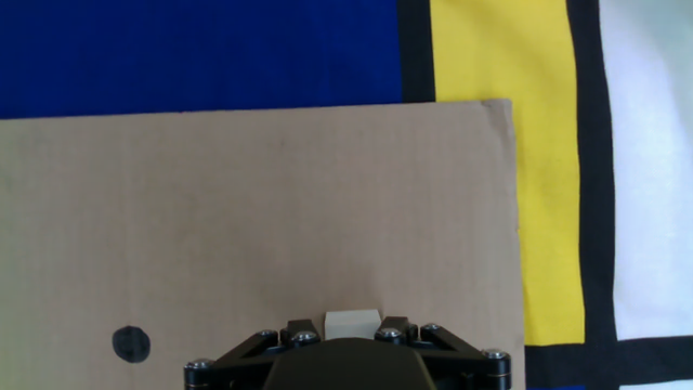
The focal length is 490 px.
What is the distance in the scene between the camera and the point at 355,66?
0.29 m

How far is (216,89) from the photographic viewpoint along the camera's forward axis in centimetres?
29.3

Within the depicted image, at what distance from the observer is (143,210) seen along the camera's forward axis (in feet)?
0.95

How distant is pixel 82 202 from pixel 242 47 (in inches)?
5.15

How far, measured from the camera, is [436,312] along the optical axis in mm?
295

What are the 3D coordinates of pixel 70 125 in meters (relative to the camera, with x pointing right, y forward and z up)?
(-0.165, 0.289, 0.045)

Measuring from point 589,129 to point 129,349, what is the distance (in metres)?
0.30

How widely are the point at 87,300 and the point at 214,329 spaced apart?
7.7 centimetres

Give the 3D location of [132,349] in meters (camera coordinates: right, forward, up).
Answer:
(-0.129, 0.290, -0.087)

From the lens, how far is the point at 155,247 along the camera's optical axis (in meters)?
0.29

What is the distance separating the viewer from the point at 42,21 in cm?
29.1

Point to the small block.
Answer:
(353, 323)

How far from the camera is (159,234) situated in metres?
0.29

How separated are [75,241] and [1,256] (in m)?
0.04

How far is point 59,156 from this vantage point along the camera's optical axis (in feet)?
0.95
